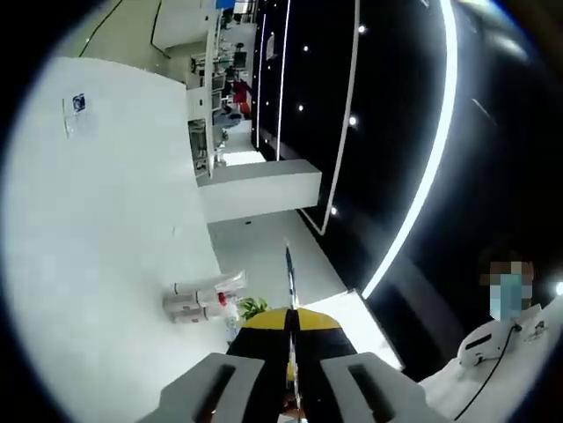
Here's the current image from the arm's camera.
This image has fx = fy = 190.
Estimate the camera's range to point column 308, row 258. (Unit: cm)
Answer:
about 326.4 centimetres
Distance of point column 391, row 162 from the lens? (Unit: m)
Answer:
about 2.015 metres
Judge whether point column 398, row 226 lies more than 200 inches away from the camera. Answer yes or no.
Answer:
no
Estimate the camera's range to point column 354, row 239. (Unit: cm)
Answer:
about 296.3 centimetres
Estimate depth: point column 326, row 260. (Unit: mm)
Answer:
about 3287 millimetres
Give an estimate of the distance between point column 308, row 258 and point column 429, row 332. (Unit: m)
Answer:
about 2.424 metres
